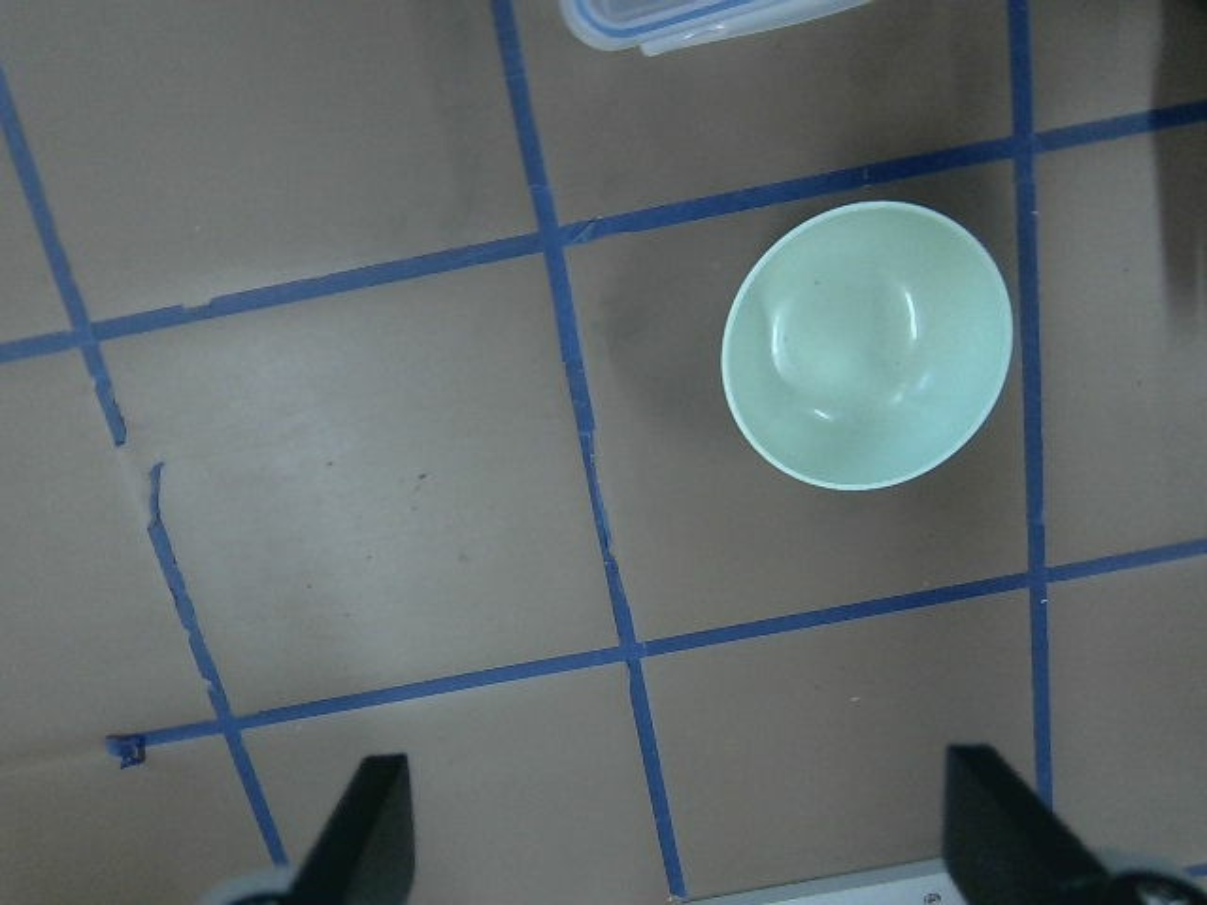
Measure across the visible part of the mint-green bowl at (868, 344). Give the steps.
True size: about 13.7 cm
Opposite edges: (759, 453), (975, 237)
Size in pixels = sqrt((975 - 759)^2 + (453 - 237)^2) = 305 px
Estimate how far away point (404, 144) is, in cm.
42.8
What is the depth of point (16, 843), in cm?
55.5
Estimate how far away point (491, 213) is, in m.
0.439
